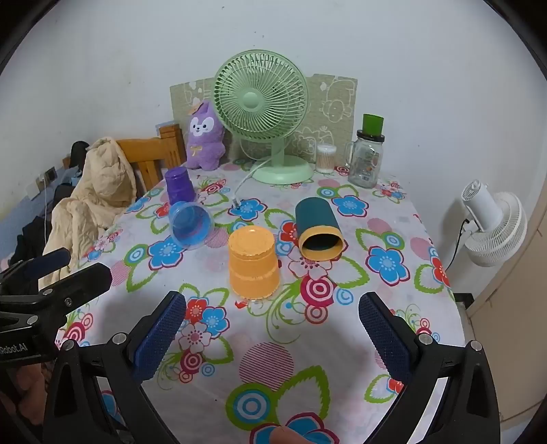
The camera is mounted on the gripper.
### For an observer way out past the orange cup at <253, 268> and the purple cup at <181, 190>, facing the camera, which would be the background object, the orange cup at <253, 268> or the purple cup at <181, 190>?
The orange cup.

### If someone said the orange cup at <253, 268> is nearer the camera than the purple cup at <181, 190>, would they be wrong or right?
Right.

